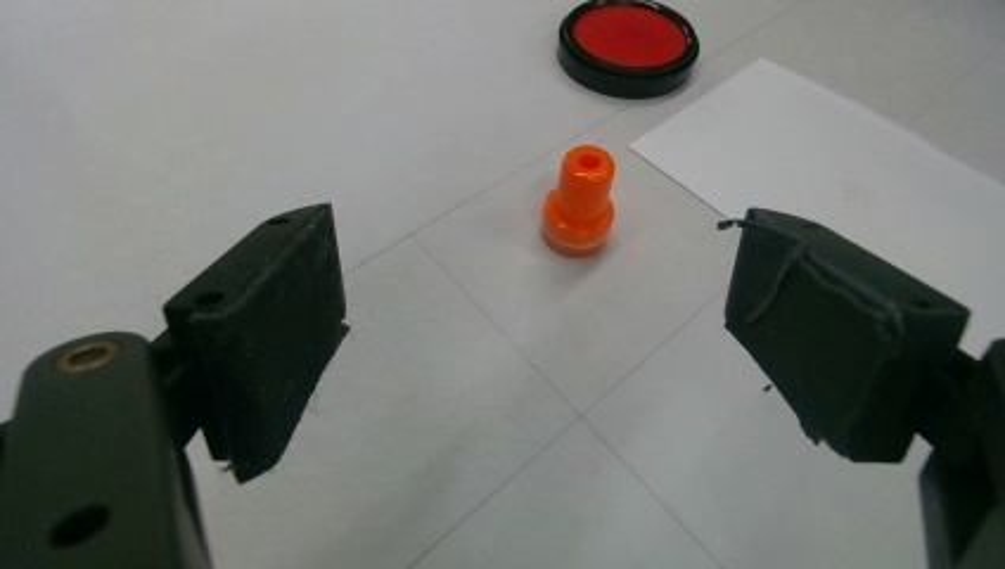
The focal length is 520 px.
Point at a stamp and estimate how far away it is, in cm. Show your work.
Position in the image: (581, 200)
Opposite edges: (546, 201), (610, 201)
Size in pixels = 610 − 546 = 64 px
Physical size ≈ 2.3 cm
Distance = focal length × physical size ÷ size in pixels = 520 × 2.3 ÷ 64 = 18.7 cm
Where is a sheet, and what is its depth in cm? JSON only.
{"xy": [833, 155], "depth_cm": 22.5}
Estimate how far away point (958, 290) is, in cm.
18.7
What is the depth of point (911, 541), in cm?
14.1
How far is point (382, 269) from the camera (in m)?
0.18
